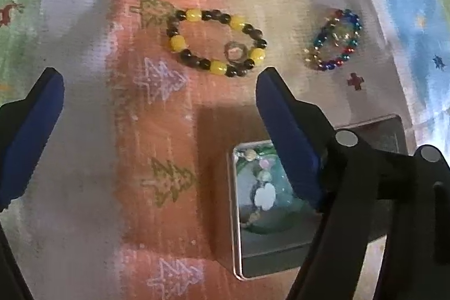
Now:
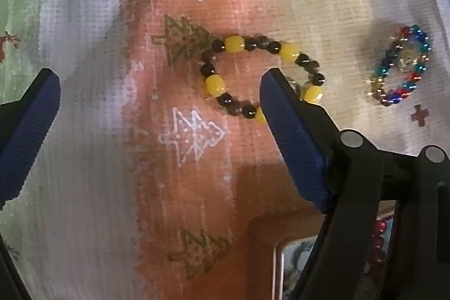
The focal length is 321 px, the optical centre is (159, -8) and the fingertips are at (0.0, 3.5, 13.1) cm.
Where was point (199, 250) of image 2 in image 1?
[167, 177]
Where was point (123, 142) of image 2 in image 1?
[105, 82]
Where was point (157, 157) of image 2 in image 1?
[132, 94]
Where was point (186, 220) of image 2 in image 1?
[155, 151]
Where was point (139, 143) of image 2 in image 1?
[118, 83]
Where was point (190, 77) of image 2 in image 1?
[159, 38]
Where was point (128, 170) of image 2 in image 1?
[109, 104]
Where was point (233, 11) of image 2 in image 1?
out of view
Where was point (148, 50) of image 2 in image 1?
[127, 16]
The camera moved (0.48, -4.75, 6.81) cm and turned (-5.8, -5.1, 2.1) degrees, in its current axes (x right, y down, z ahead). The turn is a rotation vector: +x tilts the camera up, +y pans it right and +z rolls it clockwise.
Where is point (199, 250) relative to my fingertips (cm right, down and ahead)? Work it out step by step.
In image 1: (167, 177)
Lens distortion: too large to triangulate
Depth: about 15.4 cm
Right of the camera: about 2.6 cm
Down from the camera: about 16.3 cm
From the fingertips = (right, down, depth) - fingertips = (2.6, 16.3, 15.4) - (0.0, 3.5, 13.1) = (2.6, 12.8, 2.3) cm
Would the fingertips close on that exact spot? no
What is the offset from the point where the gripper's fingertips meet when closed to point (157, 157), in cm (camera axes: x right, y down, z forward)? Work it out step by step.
In image 1: (132, 94)
Lens distortion: too large to triangulate
Depth: about 18.5 cm
Right of the camera: about -0.1 cm
Down from the camera: about 10.5 cm
From the fingertips = (right, down, depth) - fingertips = (-0.1, 10.5, 18.5) - (0.0, 3.5, 13.1) = (-0.1, 7.0, 5.4) cm
Would the fingertips close on that exact spot? no
